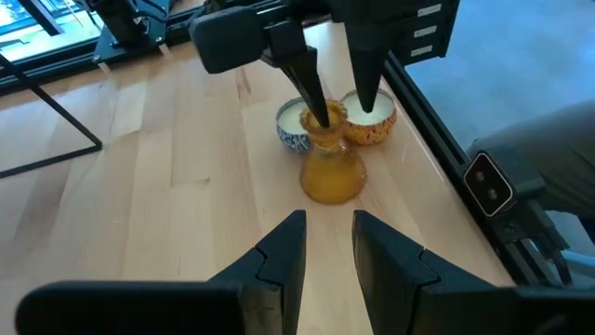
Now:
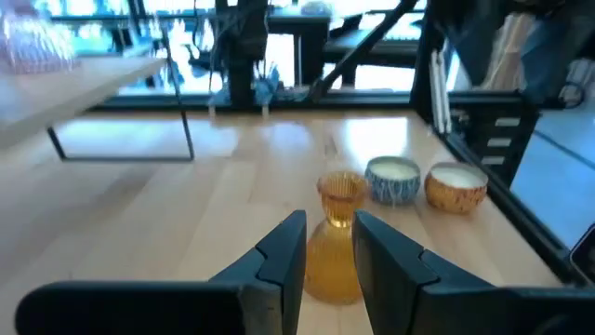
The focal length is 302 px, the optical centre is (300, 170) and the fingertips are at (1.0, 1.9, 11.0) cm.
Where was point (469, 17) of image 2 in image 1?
out of view
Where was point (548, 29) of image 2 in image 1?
out of view
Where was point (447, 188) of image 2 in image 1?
[356, 127]
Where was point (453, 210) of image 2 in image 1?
[366, 143]
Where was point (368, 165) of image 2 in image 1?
[278, 118]
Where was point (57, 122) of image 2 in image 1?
out of view
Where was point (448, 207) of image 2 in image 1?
[361, 142]
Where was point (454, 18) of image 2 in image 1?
out of view
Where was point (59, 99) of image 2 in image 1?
out of view
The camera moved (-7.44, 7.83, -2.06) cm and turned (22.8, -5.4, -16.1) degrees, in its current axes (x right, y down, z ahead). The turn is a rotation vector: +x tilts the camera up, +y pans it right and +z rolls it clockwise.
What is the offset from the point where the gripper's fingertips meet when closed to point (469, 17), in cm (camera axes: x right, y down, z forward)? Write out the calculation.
In image 1: out of view, so can't triangulate
Depth by eye ≈ 19.4 cm
Right of the camera ≈ 11.0 cm
Down from the camera ≈ -10.0 cm
From the fingertips = (right, down, depth) - fingertips = (11.0, -10.0, 19.4) - (1.0, 1.9, 11.0) = (10.0, -11.9, 8.4) cm
Between the fingers? no
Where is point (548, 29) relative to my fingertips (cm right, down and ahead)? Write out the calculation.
In image 1: out of view, so can't triangulate
Depth by eye ≈ 20.2 cm
Right of the camera ≈ 16.8 cm
Down from the camera ≈ -9.6 cm
From the fingertips = (right, down, depth) - fingertips = (16.8, -9.6, 20.2) - (1.0, 1.9, 11.0) = (15.8, -11.5, 9.2) cm
Between the fingers? no
